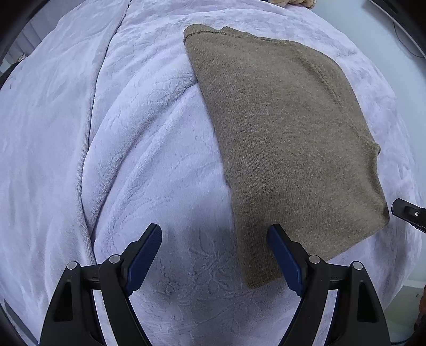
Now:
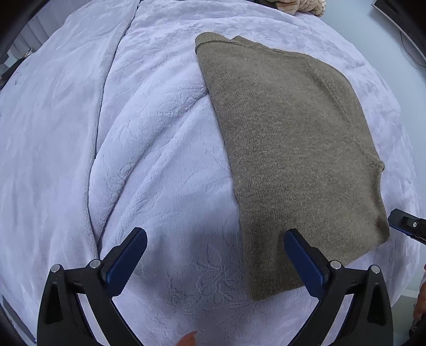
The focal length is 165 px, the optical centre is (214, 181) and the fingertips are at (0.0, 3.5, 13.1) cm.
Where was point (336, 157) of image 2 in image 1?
[329, 137]
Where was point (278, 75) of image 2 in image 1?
[266, 60]
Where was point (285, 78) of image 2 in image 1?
[273, 63]
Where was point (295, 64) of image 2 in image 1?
[284, 50]
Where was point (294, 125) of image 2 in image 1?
[282, 105]
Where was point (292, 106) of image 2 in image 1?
[279, 87]
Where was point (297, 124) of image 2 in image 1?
[286, 105]
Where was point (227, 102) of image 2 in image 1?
[215, 87]
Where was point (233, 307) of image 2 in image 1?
[229, 297]
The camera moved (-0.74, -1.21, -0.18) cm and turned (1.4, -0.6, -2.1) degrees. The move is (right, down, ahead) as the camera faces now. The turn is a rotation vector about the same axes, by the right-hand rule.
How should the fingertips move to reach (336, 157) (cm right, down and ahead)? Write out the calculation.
Same point in image 1: (329, 137)
Lens distortion: too large to triangulate
Depth ≈ 14.7 cm
Right of the camera ≈ 13.8 cm
Down from the camera ≈ -2.7 cm
Offset = (right, down, depth) - fingertips = (13.8, -2.7, 14.7) - (0.0, 3.5, 13.1) = (13.8, -6.2, 1.6) cm
Is that point where the fingertips would close? no
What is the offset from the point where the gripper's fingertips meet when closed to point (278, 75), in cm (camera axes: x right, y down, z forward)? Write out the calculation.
Same point in image 1: (266, 60)
Lens distortion: too large to triangulate
Depth ≈ 16.3 cm
Right of the camera ≈ 8.0 cm
Down from the camera ≈ -13.2 cm
Offset = (right, down, depth) - fingertips = (8.0, -13.2, 16.3) - (0.0, 3.5, 13.1) = (8.0, -16.7, 3.2) cm
Is that point where the fingertips would close? no
